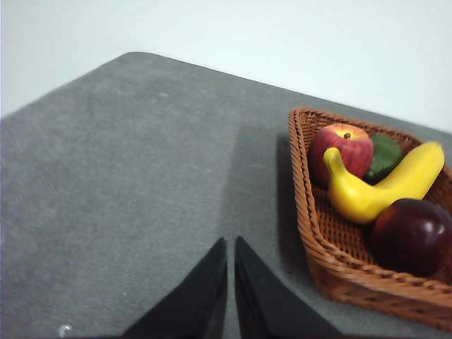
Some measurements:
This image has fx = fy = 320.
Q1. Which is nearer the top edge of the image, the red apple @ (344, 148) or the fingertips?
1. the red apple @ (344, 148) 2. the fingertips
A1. 1. the red apple @ (344, 148)

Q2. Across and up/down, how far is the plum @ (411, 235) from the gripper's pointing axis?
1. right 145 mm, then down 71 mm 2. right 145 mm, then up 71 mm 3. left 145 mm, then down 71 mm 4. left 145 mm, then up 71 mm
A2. 1. right 145 mm, then down 71 mm

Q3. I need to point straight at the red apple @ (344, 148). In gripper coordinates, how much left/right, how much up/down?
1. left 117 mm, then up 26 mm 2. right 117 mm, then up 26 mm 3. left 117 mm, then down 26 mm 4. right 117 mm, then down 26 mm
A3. 4. right 117 mm, then down 26 mm

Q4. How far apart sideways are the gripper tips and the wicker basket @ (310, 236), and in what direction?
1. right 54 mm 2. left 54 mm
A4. 1. right 54 mm

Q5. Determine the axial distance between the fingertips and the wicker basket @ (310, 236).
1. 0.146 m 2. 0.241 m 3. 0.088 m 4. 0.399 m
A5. 3. 0.088 m

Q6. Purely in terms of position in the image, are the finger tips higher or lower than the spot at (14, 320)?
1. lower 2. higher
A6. 2. higher

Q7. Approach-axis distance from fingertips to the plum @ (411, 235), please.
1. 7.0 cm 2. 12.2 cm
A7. 2. 12.2 cm

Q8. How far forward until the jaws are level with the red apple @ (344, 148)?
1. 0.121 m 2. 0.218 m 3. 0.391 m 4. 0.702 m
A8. 2. 0.218 m

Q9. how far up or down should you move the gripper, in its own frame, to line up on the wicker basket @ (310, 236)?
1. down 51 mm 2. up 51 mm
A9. 1. down 51 mm

